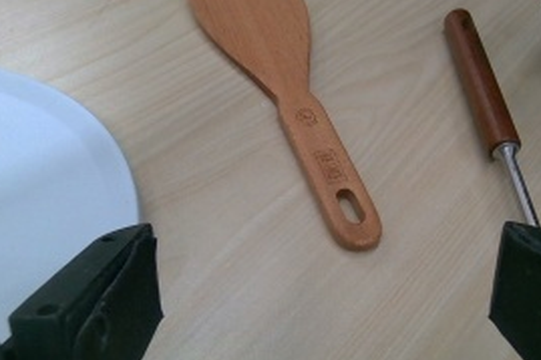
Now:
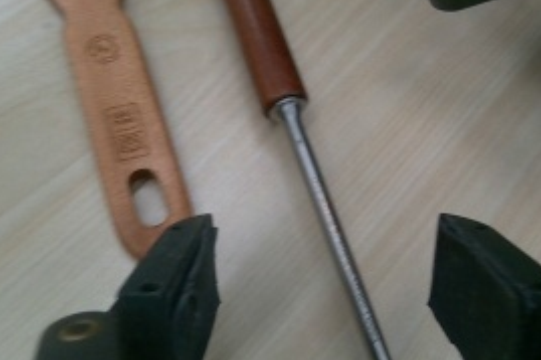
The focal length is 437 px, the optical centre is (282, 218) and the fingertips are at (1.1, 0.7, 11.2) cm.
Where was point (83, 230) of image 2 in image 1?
[306, 227]
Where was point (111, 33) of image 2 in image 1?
[309, 107]
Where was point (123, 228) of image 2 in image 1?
[337, 224]
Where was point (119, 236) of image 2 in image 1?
[331, 231]
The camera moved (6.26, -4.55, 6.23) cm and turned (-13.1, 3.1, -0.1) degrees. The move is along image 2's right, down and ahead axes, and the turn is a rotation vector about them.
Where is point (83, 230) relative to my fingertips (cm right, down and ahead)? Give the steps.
Same point in image 1: (306, 227)
Lens distortion: small
Corrected for the turn = (306, 227) rotated by (13.1, -3.1, 0.1) degrees = (283, 126)
Shift in x = 283 - 83 = 200 px
Pixels from centre = 283 - 282 = 1 px
Depth = (focal length * move right - pixels from centre * move ahead) / shift = (437 * 6.26 - 1 * 6.23) / 200 = (2735.62 - 6.23) / 200 = 2729.39 / 200 = 13.6 cm
Right of the camera = (x - centre x) * depth / focal length = (83 - 282) * 13.6 / 437 = -6.2 cm
Down from the camera = (y - centre y) * depth / focal length = (230 - 218) * 13.6 / 437 = 0.4 cm
From the fingertips = (right, down, depth) - fingertips = (-6.2, 0.4, 13.6) - (1.1, 0.7, 11.2) = (-7.3, -0.3, 2.4) cm
Would closing now pinch that exact spot? no
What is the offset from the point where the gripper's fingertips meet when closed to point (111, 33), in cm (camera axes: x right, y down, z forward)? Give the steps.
Same point in image 1: (309, 107)
Lens distortion: small
Corrected for the turn = (309, 107) rotated by (13.1, -3.1, 0.1) degrees = (287, -8)
Shift in x = 287 - 111 = 176 px
Pixels from centre = 287 - 282 = 5 px
Depth = (focal length * move right - pixels from centre * move ahead) / shift = (437 * 6.26 - 5 * 6.23) / 176 = (2735.62 - 31.15) / 176 = 2704.47 / 176 = 15.4 cm
Right of the camera = (x - centre x) * depth / focal length = (111 - 282) * 15.4 / 437 = -6.0 cm
Down from the camera = (y - centre y) * depth / focal length = (33 - 218) * 15.4 / 437 = -6.5 cm
From the fingertips = (right, down, depth) - fingertips = (-6.0, -6.5, 15.4) - (1.1, 0.7, 11.2) = (-7.1, -7.2, 4.2) cm
Would closing now pinch that exact spot? no
